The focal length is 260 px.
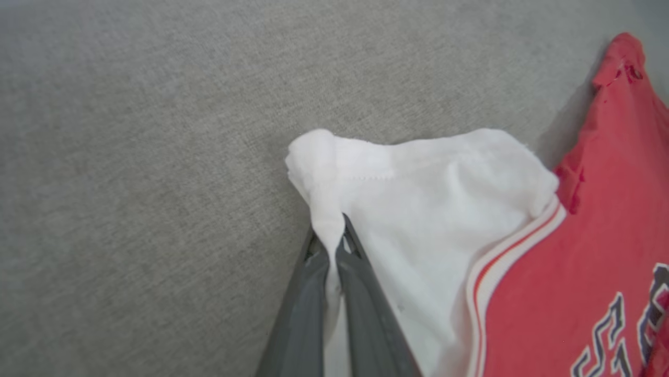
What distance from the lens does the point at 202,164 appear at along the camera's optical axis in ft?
0.418

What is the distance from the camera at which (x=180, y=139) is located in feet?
0.425

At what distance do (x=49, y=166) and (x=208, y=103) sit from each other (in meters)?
0.076

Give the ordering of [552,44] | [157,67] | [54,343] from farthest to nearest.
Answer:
[552,44] > [157,67] > [54,343]

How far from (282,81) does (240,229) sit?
0.089m

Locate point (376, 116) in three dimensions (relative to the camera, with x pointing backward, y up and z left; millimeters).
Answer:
(-160, 39, -27)

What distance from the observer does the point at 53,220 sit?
0.106 meters

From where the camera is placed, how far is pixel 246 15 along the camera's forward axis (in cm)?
15.7

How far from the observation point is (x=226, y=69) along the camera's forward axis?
14.8cm

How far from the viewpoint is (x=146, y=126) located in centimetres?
12.8

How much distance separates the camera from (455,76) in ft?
0.618

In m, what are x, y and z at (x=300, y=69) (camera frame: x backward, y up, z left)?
(-0.159, 0.068, 0.020)

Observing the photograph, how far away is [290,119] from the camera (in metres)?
0.146

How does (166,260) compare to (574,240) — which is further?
(574,240)

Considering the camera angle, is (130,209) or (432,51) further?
(432,51)

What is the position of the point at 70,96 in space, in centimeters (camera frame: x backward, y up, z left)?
(-12.4, 4.2, 13.1)

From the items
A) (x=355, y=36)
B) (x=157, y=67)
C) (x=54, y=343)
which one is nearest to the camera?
(x=54, y=343)

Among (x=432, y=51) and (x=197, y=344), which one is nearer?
(x=197, y=344)

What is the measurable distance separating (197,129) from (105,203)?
5.3 cm

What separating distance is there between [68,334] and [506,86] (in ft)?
0.964

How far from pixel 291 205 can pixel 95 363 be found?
0.099 m

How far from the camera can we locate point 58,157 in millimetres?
114

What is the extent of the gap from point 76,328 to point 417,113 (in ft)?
0.659
